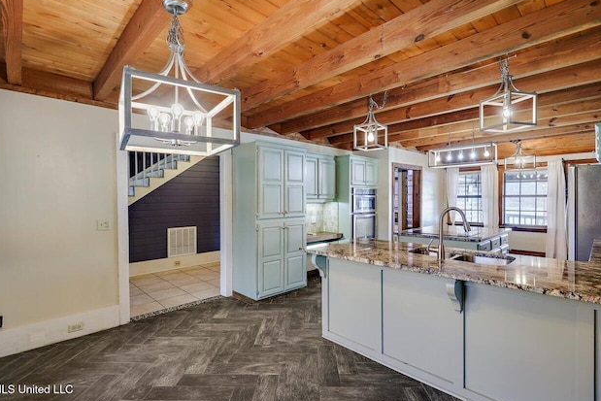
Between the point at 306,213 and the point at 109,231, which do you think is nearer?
the point at 109,231

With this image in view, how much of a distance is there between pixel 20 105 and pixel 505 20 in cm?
422

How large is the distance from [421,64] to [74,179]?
142 inches

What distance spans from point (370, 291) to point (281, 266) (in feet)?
6.52

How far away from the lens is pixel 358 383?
7.97 feet

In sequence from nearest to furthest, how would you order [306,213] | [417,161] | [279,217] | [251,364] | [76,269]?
[251,364] < [76,269] < [279,217] < [306,213] < [417,161]

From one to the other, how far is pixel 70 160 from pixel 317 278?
12.8 feet

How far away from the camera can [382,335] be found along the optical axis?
8.71 feet

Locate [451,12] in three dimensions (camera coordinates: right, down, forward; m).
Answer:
(0.92, -1.14, 1.88)

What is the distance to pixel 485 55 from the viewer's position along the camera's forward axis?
2363 millimetres

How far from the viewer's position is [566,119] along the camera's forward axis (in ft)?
14.8

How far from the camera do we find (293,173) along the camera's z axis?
15.2 feet

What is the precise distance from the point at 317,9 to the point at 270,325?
3082 millimetres

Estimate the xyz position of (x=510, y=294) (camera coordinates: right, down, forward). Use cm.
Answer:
(134, 60, 198)

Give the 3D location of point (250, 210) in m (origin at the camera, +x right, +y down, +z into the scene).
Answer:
(-0.67, 0.13, 4.22)

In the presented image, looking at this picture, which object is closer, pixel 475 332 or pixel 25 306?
pixel 475 332

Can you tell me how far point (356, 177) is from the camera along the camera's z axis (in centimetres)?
571

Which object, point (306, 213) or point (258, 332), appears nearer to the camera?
point (258, 332)

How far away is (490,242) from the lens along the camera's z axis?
14.3 ft

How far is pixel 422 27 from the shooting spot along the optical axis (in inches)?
79.6

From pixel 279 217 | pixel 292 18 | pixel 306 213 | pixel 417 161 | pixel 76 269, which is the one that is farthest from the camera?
pixel 417 161

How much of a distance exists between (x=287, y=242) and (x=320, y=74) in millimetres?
2521

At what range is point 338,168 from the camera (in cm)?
570
